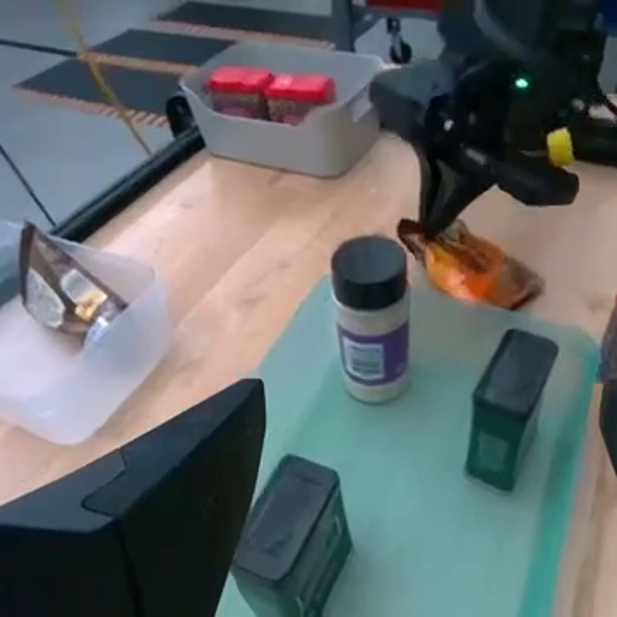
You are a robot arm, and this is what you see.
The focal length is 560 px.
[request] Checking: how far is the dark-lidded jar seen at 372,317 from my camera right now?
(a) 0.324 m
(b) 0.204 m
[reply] a
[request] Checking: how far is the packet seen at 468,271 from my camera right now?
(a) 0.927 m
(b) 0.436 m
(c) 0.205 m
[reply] b
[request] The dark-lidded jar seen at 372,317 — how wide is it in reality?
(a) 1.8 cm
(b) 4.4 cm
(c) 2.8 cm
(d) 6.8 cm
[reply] b
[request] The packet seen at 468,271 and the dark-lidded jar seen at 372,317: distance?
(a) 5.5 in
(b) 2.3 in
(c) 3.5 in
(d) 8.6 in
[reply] a
